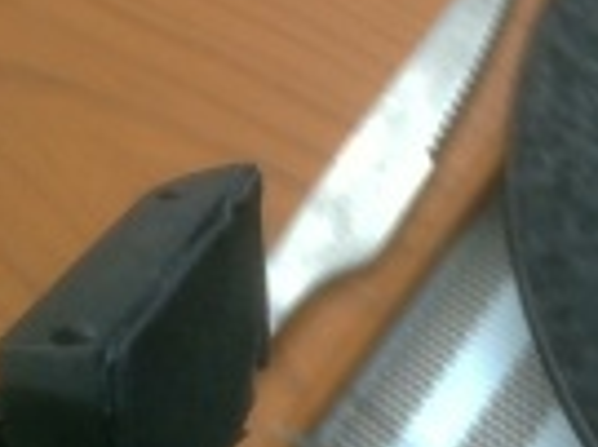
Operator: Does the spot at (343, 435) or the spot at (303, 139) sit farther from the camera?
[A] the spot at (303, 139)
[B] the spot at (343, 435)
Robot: A
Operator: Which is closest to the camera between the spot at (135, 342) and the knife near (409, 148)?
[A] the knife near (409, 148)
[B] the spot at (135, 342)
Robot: B
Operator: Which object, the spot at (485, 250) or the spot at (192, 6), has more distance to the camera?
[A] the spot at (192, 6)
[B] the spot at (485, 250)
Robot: A
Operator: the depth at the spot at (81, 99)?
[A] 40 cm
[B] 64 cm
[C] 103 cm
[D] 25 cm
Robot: D
